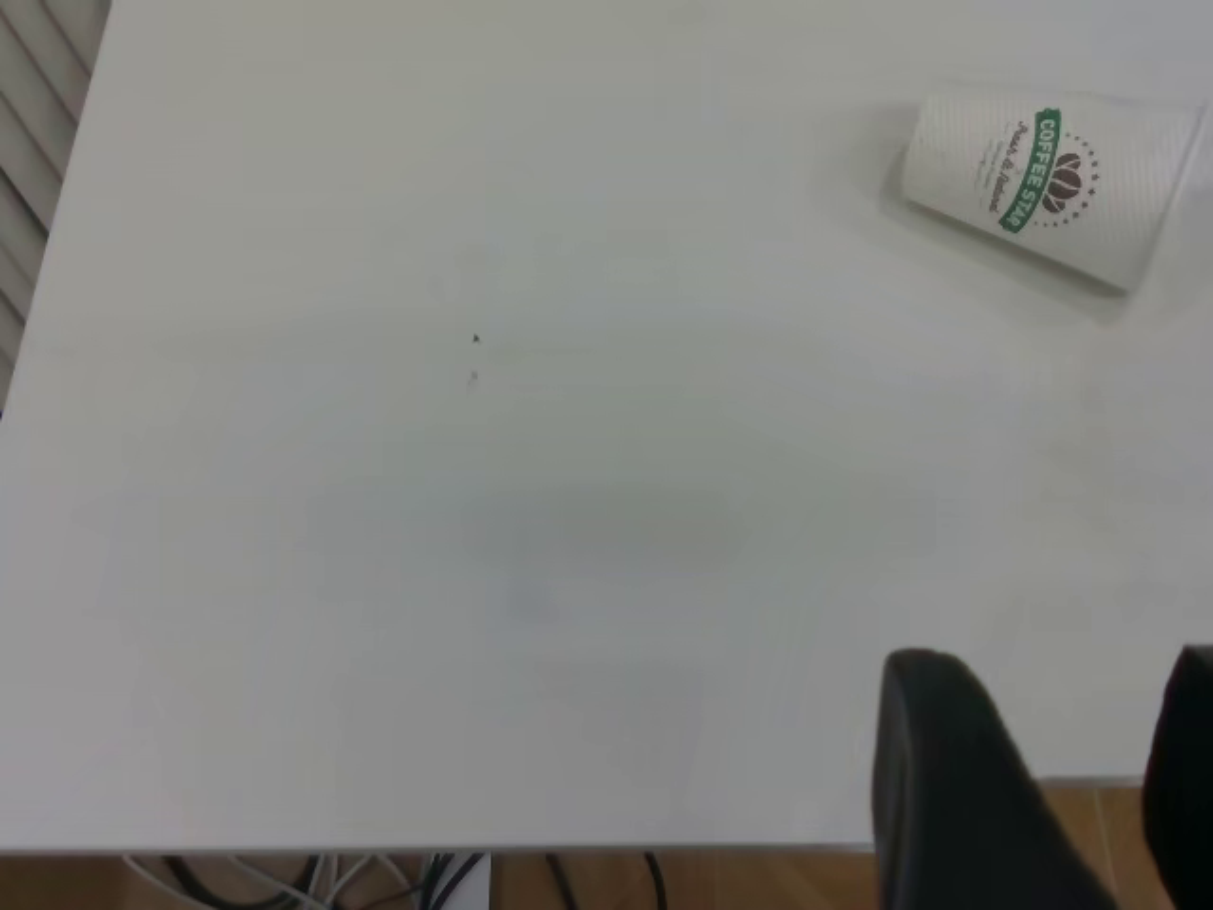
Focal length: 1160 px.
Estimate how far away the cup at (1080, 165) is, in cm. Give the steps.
True span ≈ 12.6 cm
Edges: (925, 103), (1170, 201)
Span in the image = √((1170 − 925)² + (201 − 103)²) = 264 px
Depth = focal length × true span ÷ span in the image = 1160 × 12.6 ÷ 264 = 55.4 cm
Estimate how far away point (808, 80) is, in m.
0.623
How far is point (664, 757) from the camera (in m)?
0.468
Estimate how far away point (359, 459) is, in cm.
52.9
